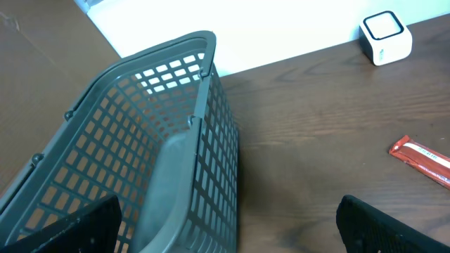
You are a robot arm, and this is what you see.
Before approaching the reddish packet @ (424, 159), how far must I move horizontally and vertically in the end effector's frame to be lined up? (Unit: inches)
right by 13 in; down by 6 in
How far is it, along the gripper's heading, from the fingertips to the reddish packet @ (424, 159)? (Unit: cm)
25 cm
